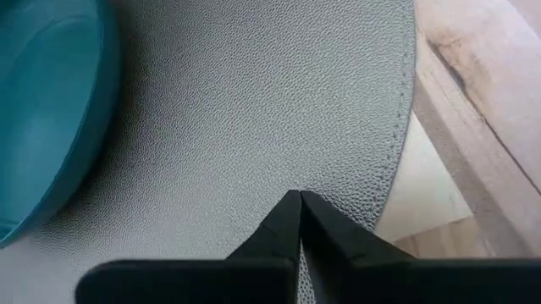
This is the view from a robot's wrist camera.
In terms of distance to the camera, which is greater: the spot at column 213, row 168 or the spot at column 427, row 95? spot at column 213, row 168
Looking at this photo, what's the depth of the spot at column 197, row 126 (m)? 0.138
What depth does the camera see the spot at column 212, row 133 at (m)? 0.134
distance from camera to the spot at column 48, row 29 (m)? 0.195
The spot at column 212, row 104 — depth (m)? 0.137
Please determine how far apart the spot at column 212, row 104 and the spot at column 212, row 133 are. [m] 0.015
